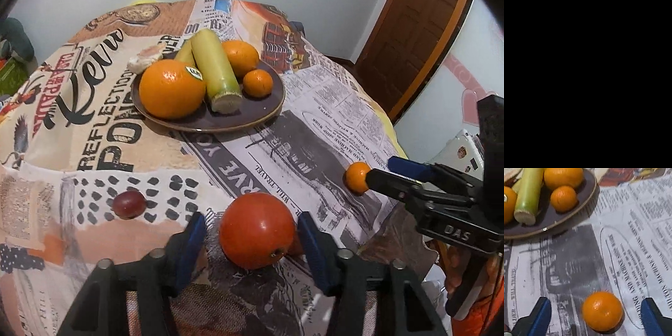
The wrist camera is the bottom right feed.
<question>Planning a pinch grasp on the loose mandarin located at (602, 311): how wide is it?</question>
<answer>about 36 mm</answer>
